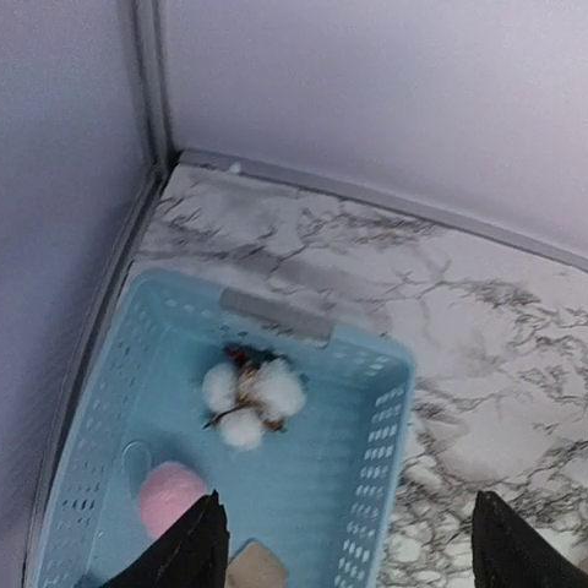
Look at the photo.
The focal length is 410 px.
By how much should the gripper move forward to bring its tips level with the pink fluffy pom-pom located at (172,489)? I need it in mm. 113 mm
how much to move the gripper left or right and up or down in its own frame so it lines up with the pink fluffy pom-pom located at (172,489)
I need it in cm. left by 12.3 cm and down by 13.8 cm
